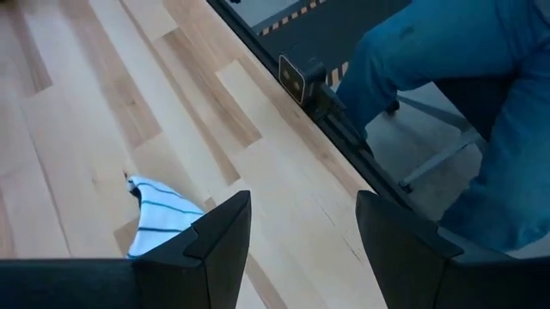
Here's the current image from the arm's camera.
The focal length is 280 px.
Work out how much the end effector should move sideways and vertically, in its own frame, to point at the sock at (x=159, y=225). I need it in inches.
Left: 4.2 inches; down: 2.9 inches.

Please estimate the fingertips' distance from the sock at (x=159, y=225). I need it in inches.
About 6.3 inches.

